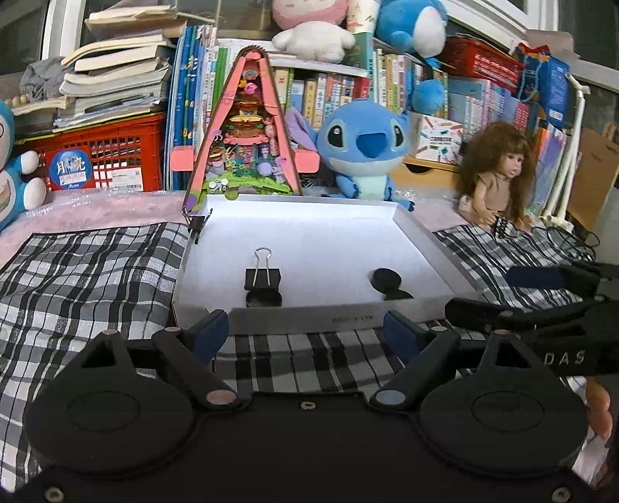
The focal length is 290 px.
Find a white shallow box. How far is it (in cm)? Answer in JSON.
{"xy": [327, 245], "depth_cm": 36.5}
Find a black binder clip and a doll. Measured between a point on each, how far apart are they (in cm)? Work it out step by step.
Black binder clip: pixel (261, 281), depth ≈ 27.2 cm
Doll: pixel (497, 173), depth ≈ 50.0 cm
Gap across the image ≈ 48.0 cm
Depth gap = 50.0 - 27.2 = 22.8 cm
Distance = √(gap across the image² + depth gap²) = √(48.0² + 22.8²) = 53.1 cm
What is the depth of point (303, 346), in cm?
22.9
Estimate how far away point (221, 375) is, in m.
0.19
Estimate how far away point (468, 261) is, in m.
0.36
